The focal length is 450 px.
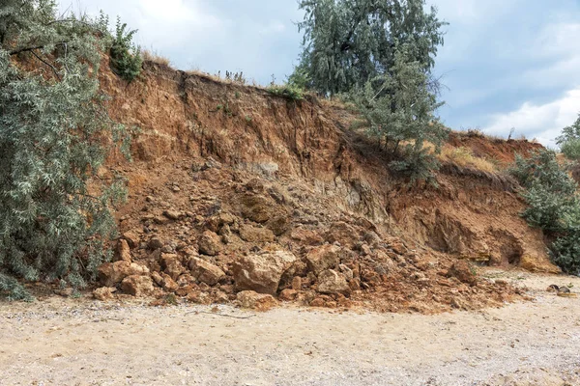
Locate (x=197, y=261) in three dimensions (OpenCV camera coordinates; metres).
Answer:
(-1.63, 1.20, 7.96)

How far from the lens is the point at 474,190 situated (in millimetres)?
16594

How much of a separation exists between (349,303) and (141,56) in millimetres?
8188

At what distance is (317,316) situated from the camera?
693 cm

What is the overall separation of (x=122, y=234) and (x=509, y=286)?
848 cm

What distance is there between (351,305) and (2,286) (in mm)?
5330

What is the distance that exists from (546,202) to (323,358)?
14225 mm

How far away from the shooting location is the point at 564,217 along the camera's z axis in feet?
50.8

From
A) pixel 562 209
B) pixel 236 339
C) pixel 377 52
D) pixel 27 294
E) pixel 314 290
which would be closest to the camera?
pixel 236 339

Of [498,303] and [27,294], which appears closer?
[27,294]

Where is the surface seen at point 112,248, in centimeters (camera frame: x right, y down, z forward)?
(-325, 102, 825)

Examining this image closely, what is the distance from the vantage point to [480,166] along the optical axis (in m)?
17.5

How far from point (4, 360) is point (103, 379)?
3.69ft

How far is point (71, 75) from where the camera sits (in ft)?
23.3

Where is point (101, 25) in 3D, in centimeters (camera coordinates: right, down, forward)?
(-365, -325, 873)

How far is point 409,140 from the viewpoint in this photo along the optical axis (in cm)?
1504

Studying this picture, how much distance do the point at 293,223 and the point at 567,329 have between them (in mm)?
5548

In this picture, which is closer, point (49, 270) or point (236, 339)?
point (236, 339)

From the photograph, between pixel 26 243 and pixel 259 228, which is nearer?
pixel 26 243

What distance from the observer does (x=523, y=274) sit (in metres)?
13.5

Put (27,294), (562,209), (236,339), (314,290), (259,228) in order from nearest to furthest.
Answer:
(236,339)
(27,294)
(314,290)
(259,228)
(562,209)

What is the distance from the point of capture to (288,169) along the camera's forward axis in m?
13.0

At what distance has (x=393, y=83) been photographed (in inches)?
616
